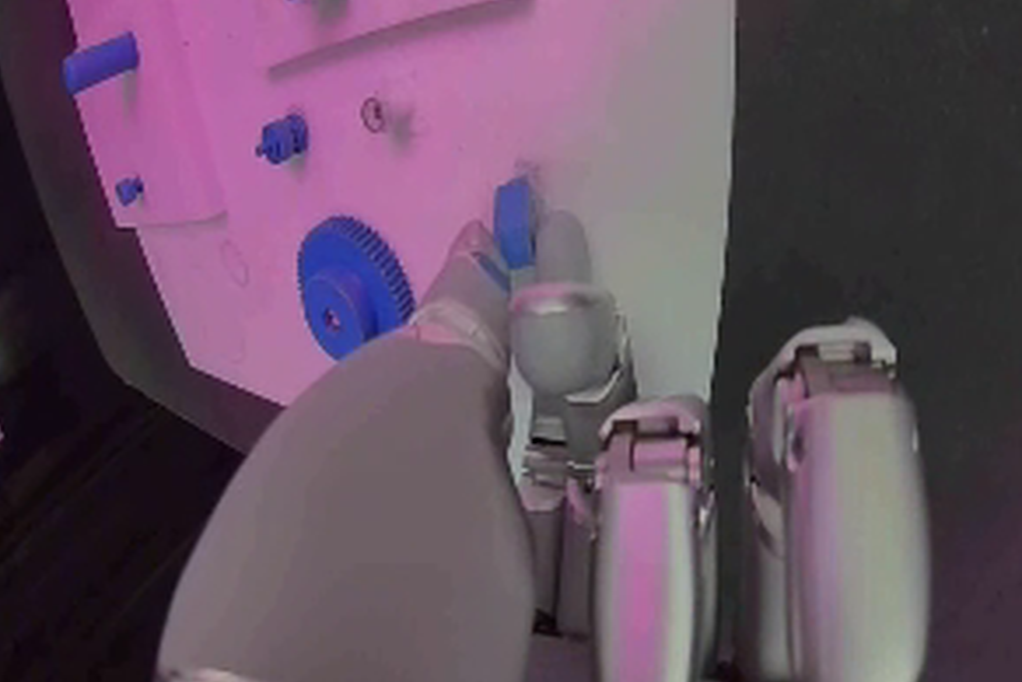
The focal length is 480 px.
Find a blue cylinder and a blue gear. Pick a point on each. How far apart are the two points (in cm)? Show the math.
Blue cylinder: pixel (113, 57), depth: about 18.7 cm
Blue gear: pixel (351, 285), depth: about 19.9 cm
Offset in the image plane: about 16.7 cm
Depth offset = 19.9 - 18.7 = 1.2 cm
Straight-line distance = sqrt(offset in the image plane^2 + depth offset^2) = sqrt(16.7^2 + 1.2^2) = 16.7 cm
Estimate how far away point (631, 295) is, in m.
0.16
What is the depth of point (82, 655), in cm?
58.6
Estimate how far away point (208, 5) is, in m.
0.18
